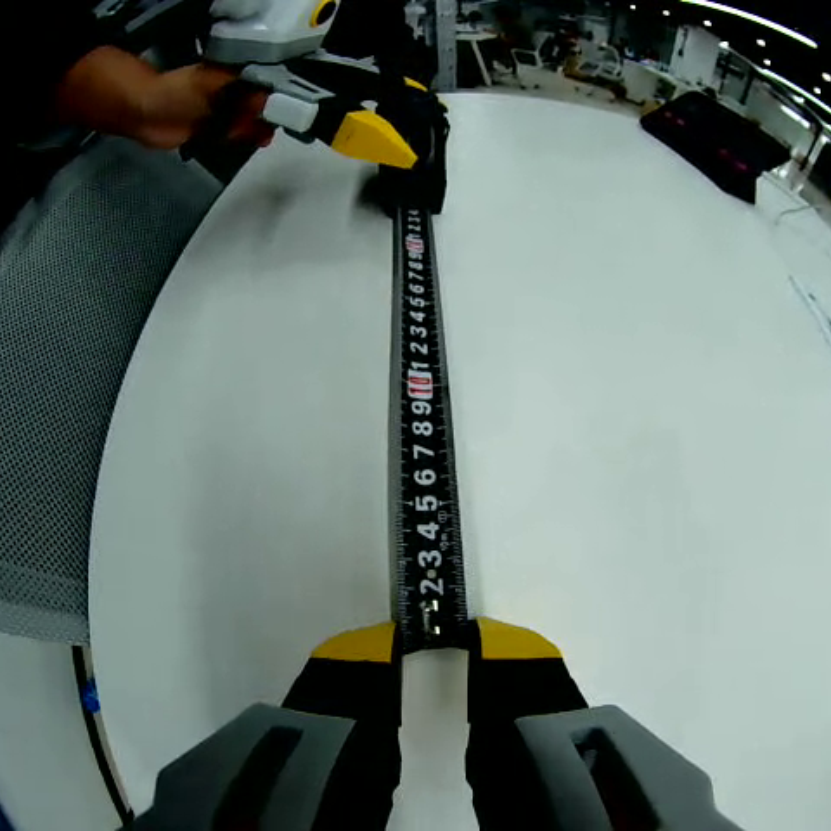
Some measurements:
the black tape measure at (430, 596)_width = 2.3 centimeters
